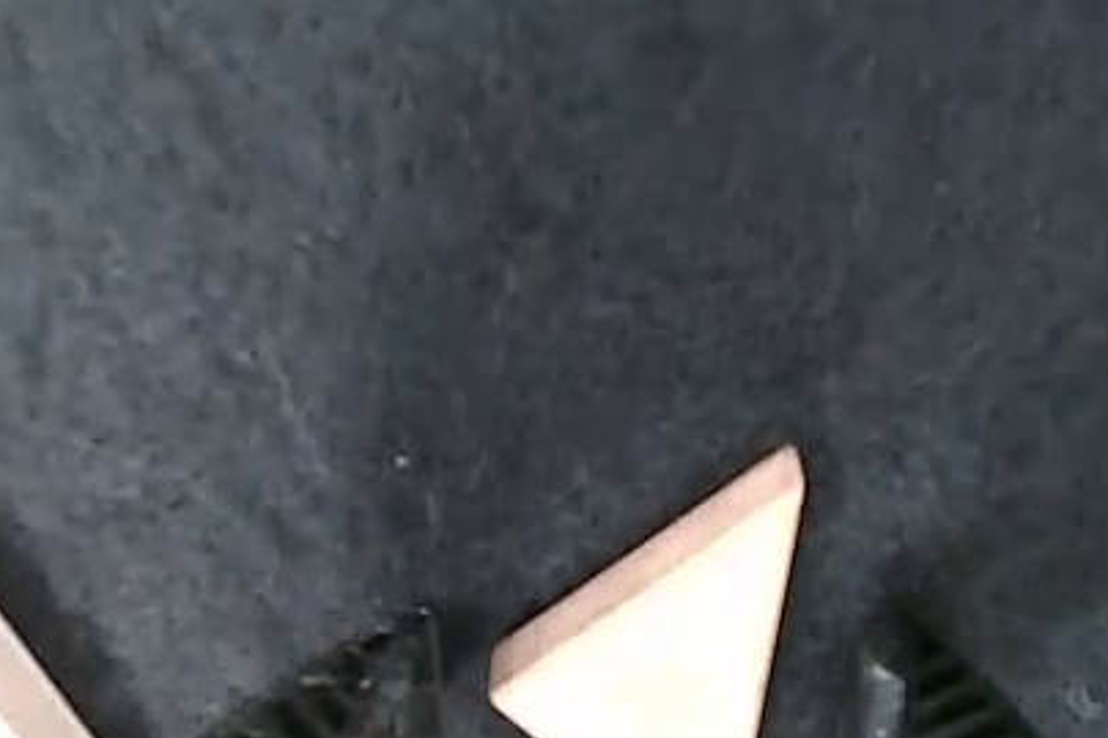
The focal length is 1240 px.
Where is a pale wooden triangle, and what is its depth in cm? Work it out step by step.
Pixel: (634, 681)
Endpoints: (524, 625), (769, 673)
Size in pixels = sqrt((769 - 524)^2 + (673 - 625)^2) = 250 px
True size: about 2.3 cm
Depth = focal length * true size / size in pixels = 1240 * 2.3 / 250 = 11.4 cm
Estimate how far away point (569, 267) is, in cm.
9.9
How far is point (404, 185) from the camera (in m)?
0.095
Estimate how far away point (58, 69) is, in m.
0.091
